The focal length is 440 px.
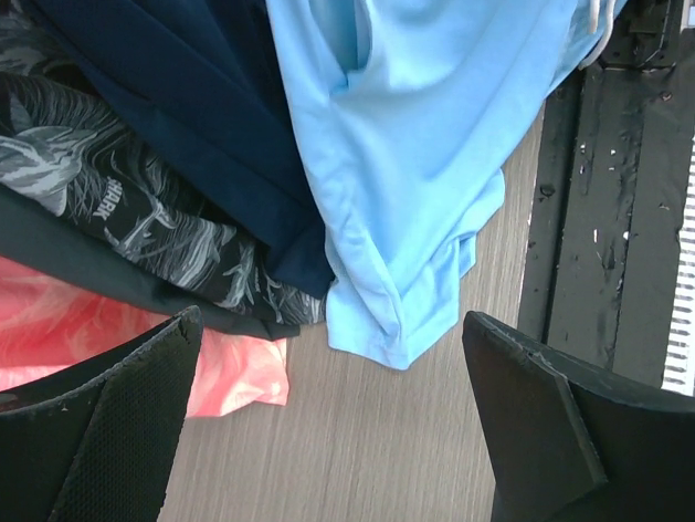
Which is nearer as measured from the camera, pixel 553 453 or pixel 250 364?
pixel 553 453

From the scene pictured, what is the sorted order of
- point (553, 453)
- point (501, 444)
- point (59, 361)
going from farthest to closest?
point (59, 361)
point (501, 444)
point (553, 453)

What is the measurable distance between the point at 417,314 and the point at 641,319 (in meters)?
0.21

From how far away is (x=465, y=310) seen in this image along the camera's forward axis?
0.44m

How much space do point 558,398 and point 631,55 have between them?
19.45 inches

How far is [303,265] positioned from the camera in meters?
0.45

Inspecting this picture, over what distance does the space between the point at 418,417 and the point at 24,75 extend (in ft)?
1.32

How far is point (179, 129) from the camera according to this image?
23.8 cm

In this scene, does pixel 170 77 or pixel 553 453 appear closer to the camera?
pixel 553 453

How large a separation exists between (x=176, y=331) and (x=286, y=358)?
0.36m

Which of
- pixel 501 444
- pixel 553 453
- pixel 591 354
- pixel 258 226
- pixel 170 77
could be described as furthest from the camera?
pixel 591 354

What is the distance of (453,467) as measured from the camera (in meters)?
0.42

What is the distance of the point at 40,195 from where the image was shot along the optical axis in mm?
189

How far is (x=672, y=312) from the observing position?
0.40 meters

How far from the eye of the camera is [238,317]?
40.0 centimetres

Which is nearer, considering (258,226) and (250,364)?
(258,226)

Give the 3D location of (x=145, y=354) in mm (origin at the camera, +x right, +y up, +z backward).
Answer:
(-48, -22, -103)

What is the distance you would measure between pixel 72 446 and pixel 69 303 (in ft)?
0.72

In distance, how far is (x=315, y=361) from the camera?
1.526ft

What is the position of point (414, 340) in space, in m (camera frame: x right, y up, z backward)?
(0.065, -0.077, -0.421)

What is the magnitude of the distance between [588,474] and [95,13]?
22.1 centimetres

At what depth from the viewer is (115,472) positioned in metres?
0.09

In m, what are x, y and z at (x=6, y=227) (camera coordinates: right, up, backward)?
(-0.147, 0.015, -0.185)
